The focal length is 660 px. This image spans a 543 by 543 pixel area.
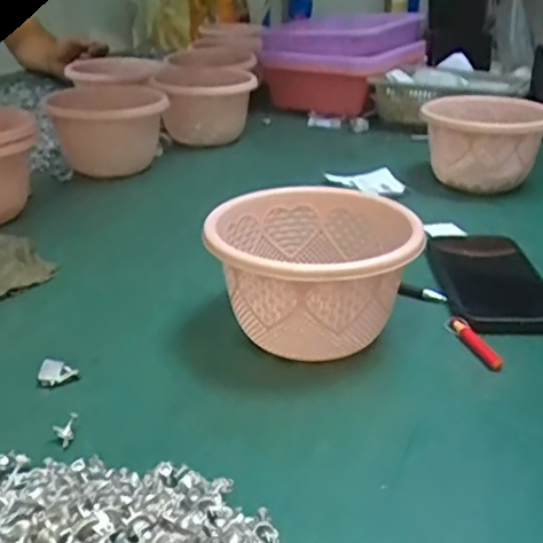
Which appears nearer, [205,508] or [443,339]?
[205,508]

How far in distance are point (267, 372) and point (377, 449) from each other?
0.10m

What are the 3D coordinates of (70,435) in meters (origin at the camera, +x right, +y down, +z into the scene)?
(-0.117, 0.095, 0.384)

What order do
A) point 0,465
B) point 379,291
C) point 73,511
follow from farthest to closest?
point 379,291
point 0,465
point 73,511

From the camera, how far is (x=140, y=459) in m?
0.38

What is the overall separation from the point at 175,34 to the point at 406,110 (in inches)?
64.00

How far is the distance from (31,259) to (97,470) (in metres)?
0.28

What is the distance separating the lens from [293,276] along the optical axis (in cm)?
40.2

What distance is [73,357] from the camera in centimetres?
46.6

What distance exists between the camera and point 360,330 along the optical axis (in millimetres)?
436

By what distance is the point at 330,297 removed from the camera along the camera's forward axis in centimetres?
41.0

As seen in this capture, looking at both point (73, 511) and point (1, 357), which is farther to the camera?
point (1, 357)

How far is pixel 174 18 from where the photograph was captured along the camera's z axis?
238.8 cm

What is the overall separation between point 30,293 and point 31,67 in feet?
2.93

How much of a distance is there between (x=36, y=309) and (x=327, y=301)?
0.25m

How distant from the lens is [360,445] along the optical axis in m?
0.38

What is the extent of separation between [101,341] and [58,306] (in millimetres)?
66

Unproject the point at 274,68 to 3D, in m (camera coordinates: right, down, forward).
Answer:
(0.005, -0.324, 1.056)

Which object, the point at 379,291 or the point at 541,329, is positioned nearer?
the point at 379,291

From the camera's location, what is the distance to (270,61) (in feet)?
3.47

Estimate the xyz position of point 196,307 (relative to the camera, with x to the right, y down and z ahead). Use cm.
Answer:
(-5.7, 2.7, 50.2)

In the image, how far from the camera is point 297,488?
35.8cm

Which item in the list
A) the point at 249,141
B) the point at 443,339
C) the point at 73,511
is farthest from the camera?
the point at 249,141
